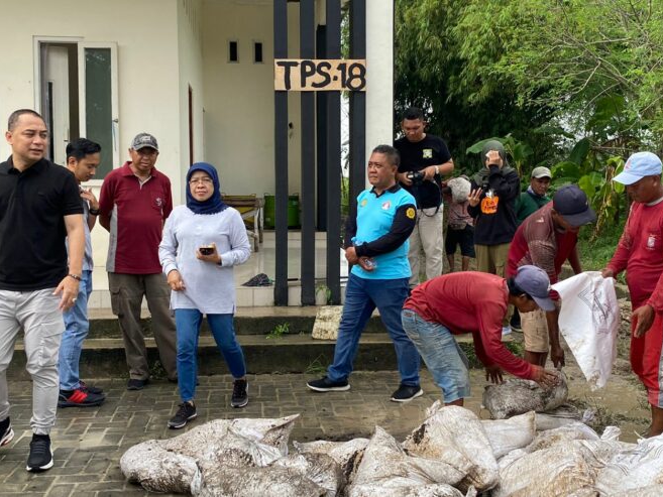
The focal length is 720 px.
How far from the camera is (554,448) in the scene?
12.0ft

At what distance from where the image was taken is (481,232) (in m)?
7.46

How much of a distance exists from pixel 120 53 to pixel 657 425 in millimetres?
6728

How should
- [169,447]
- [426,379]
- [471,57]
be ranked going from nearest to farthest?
1. [169,447]
2. [426,379]
3. [471,57]

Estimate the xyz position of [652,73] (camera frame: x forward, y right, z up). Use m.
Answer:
(9.99, 4.51, 2.47)

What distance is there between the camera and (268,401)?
567 cm

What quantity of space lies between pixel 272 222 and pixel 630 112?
20.8 ft

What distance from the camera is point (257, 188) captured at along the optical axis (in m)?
12.6

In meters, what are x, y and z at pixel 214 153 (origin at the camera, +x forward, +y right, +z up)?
(12.56, -2.02, 1.64)

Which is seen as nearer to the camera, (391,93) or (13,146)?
(13,146)

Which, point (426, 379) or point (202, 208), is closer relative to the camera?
point (202, 208)

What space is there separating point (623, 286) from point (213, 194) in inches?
262

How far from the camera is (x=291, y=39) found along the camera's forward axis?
39.4 ft

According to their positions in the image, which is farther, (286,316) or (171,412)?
(286,316)

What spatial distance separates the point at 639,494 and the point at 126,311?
415 centimetres

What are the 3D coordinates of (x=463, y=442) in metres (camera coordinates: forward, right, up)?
(3.88, 0.71, -1.05)

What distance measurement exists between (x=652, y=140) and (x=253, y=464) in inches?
473

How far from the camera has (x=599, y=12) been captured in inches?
497

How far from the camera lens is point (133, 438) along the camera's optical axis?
488 cm

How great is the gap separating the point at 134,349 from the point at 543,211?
11.3 feet

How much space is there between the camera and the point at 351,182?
708cm

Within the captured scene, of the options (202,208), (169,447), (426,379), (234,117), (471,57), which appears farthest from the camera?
(471,57)

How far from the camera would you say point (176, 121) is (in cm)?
843
